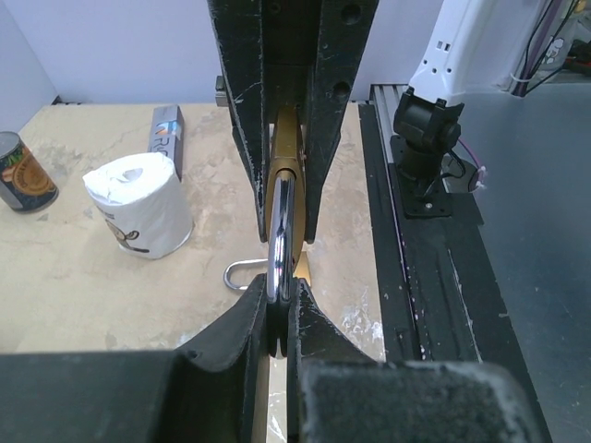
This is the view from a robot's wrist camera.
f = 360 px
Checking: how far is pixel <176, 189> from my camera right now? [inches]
approximately 18.9 inches

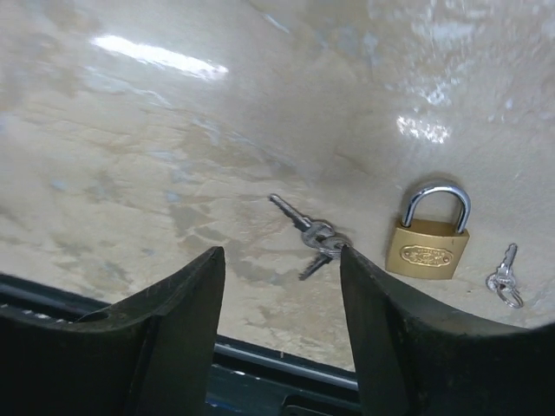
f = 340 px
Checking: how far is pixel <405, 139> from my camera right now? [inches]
approximately 6.2 inches

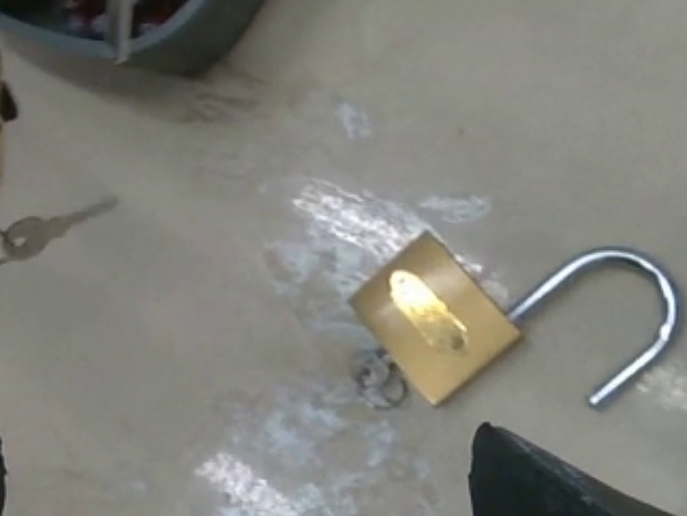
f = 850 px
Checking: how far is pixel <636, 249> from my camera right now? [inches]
approximately 14.8 inches

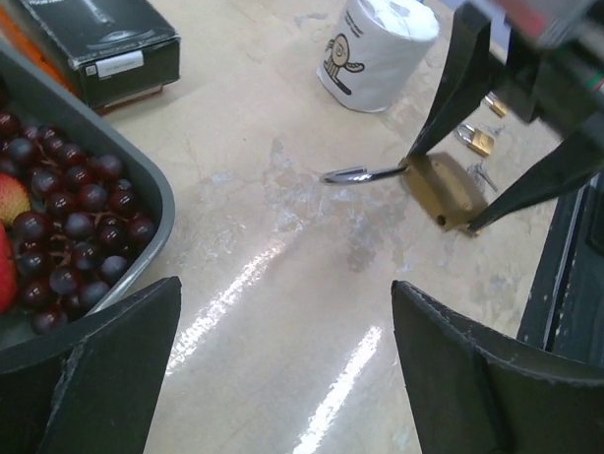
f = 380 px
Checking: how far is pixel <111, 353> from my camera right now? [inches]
approximately 3.8 inches

